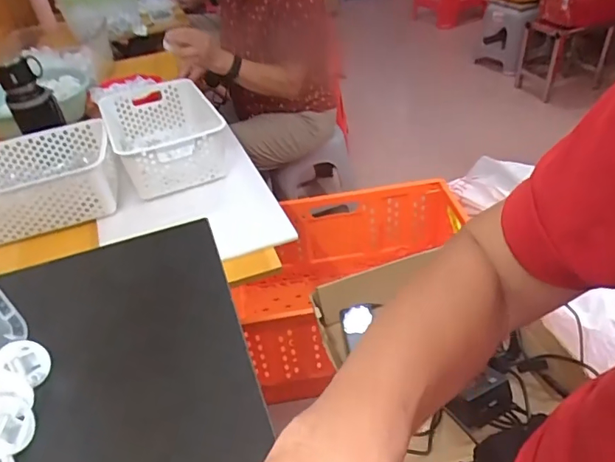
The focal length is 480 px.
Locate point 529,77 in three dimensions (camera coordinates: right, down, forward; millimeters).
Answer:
(1060, -732, 2297)

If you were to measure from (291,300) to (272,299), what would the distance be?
0.06 metres

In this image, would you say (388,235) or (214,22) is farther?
(214,22)

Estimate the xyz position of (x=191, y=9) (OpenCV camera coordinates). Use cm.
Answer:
(-48.5, -92.3, 200.7)

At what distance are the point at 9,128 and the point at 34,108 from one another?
0.666 ft

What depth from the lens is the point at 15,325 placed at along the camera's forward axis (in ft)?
1.13

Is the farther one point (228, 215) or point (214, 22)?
point (214, 22)

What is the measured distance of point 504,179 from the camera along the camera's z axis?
1501 millimetres

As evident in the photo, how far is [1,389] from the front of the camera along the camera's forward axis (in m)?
0.31

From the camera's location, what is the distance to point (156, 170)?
913 mm

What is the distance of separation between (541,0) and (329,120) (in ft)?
5.14

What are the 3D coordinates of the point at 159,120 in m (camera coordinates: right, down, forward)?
(-0.348, -0.260, 1.132)

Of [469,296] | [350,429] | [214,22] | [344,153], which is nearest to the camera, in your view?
[350,429]

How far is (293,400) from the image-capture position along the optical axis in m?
1.13

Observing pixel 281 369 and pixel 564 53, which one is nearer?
pixel 281 369

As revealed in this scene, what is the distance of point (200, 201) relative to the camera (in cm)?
98.1

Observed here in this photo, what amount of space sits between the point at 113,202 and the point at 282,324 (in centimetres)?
40.5

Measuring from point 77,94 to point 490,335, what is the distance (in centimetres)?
125.0

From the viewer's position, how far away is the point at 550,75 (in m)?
2.32

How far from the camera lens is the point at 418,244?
1.44 meters

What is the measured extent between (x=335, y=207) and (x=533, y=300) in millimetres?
1008

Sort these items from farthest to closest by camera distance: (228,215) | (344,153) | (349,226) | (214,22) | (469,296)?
(214,22) → (344,153) → (349,226) → (228,215) → (469,296)

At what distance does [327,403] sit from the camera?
204 millimetres
